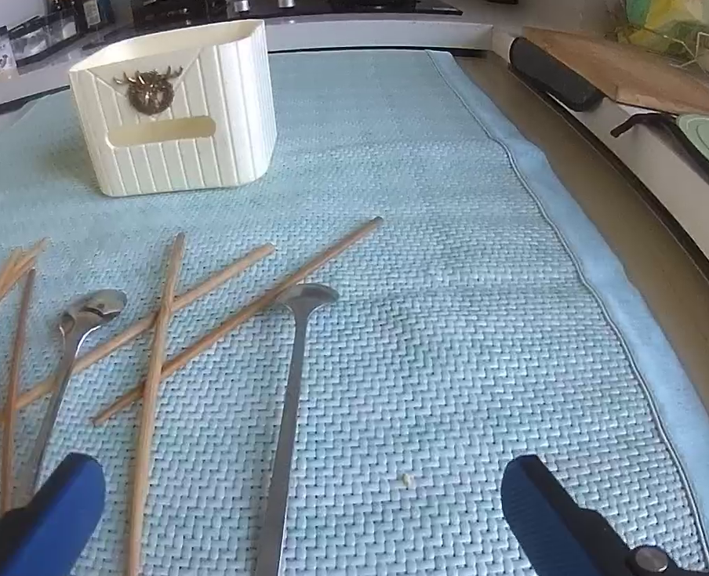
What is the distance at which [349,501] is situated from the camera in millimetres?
191

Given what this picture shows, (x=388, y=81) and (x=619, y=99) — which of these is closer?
(x=619, y=99)

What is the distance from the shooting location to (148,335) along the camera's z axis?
267 millimetres

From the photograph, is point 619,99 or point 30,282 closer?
point 30,282

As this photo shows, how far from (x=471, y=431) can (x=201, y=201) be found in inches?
11.28

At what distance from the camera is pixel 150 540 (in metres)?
0.171

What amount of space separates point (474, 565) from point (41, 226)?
1.393 feet

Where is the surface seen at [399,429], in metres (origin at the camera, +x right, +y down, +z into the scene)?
(0.022, 0.066, 0.219)

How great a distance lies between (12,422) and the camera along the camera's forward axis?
0.671ft

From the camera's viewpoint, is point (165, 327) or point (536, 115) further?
point (536, 115)

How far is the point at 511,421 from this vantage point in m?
0.222

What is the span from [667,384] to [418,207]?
22.6 centimetres

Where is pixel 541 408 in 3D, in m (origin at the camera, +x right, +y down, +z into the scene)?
(0.096, 0.059, 0.226)

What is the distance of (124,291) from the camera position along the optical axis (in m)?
0.300

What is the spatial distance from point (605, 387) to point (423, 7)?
871mm

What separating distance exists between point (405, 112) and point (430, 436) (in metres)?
0.419

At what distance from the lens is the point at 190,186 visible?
39.4cm

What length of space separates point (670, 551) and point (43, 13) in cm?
151.6

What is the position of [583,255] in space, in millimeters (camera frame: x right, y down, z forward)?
(167, -25, 324)

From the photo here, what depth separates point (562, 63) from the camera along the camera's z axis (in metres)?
0.511

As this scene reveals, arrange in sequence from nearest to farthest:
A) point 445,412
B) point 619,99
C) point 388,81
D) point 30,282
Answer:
point 445,412 → point 30,282 → point 619,99 → point 388,81

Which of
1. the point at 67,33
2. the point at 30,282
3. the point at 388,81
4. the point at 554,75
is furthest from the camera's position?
the point at 67,33

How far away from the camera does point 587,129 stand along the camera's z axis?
49.9cm
